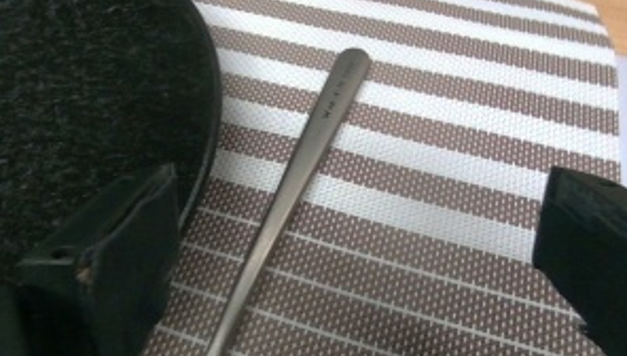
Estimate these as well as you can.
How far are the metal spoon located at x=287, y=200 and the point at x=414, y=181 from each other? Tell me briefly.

approx 4.3 cm

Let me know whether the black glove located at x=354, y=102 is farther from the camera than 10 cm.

The camera can't see the black glove from here.

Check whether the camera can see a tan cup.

no

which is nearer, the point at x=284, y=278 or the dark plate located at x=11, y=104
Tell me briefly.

The point at x=284, y=278, I think.

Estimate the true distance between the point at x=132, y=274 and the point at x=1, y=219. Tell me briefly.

It's about 9.2 cm.

